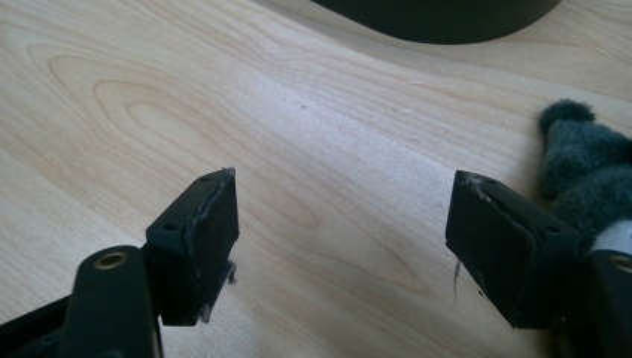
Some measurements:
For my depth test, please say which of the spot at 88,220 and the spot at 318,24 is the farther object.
The spot at 318,24
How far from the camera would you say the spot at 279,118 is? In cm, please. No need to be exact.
14 cm
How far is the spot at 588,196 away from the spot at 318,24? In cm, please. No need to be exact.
13 cm
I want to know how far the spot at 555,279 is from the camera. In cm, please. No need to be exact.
7 cm
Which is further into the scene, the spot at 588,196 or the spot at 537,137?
The spot at 537,137
